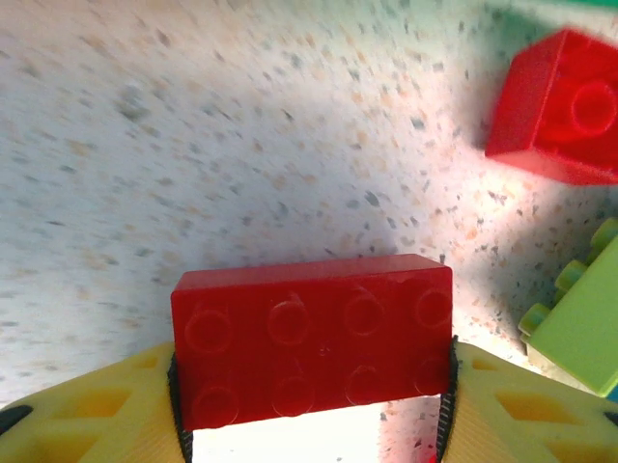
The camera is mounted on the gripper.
What depth does the camera see the surface at column 103, row 107 at? about 10.1 cm
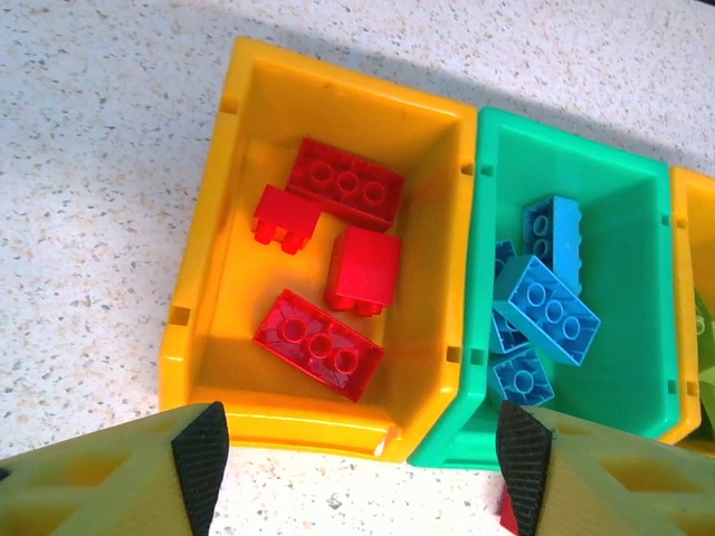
What depth does the camera see the surface at column 248, row 255 at? about 24.7 cm
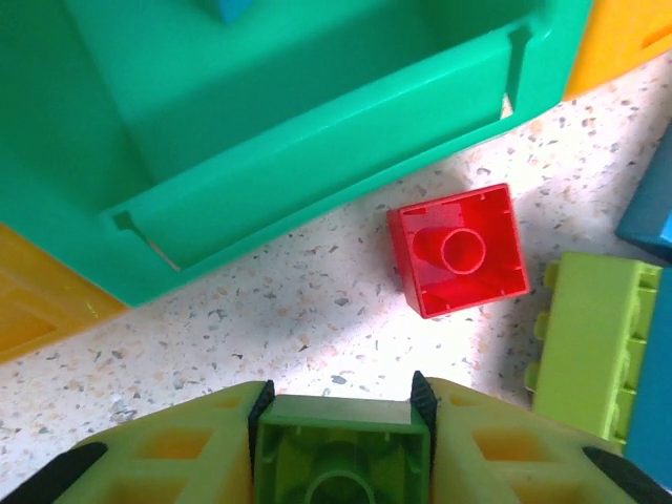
What depth does the camera see the surface at column 488, row 255 at? about 11.8 cm
